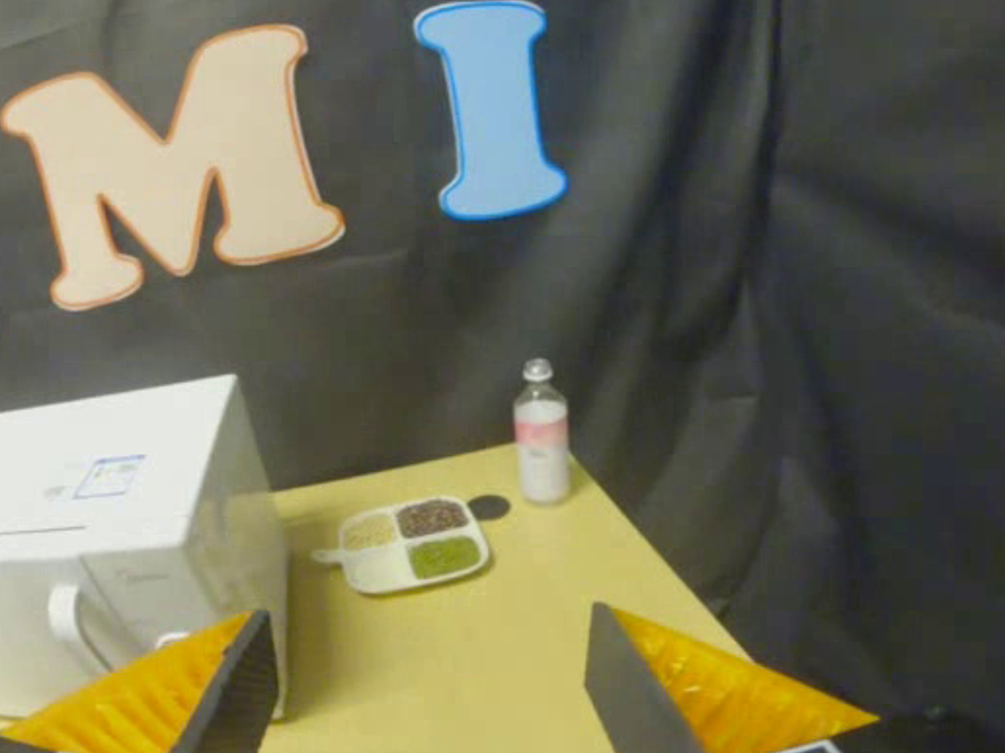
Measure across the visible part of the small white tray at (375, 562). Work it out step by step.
Actual size: about 15.4 cm
Opposite edges: (338, 564), (480, 527)
Apparent size = sqrt((480 - 338)^2 + (564 - 527)^2) = 147 px
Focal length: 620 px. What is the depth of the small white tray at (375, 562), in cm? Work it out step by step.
Depth = focal length * actual size / apparent size = 620 * 15.4 / 147 = 65.0 cm
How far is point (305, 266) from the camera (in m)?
0.67
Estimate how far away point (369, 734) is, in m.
0.41
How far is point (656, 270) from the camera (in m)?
0.75
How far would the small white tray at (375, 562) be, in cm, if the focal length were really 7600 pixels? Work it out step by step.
Depth = focal length * actual size / apparent size = 7600 * 15.4 / 147 = 796.2 cm
